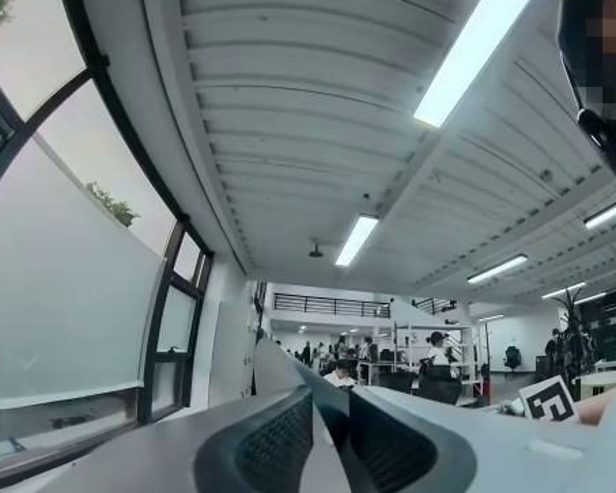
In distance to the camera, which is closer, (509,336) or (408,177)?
(408,177)

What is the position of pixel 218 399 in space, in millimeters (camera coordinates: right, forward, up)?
(-1197, 2053, -1883)

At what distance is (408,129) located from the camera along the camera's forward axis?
1.452m

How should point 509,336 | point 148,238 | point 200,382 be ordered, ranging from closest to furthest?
point 148,238 < point 200,382 < point 509,336

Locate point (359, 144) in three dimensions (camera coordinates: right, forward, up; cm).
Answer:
(41.6, 166.3, 87.1)

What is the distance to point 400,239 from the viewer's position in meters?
2.847

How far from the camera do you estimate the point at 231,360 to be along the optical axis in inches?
91.60

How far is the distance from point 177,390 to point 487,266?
17.114 feet

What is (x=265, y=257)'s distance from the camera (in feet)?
12.539

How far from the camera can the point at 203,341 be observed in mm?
2380

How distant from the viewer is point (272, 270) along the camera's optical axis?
4141 mm

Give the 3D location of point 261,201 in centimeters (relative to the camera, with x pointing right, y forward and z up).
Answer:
(-54.5, 245.2, 53.7)

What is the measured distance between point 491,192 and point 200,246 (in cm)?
359.5

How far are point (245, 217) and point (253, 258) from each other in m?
1.313

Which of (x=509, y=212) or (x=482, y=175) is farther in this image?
(x=509, y=212)

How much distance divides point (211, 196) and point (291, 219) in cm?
102.2

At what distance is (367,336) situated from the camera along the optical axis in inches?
170.24

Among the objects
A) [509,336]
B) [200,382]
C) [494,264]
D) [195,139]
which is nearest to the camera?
[195,139]

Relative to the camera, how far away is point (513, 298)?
355.4cm

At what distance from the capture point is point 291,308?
14.506 ft

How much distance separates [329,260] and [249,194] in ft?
6.267

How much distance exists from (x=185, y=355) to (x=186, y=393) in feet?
1.721
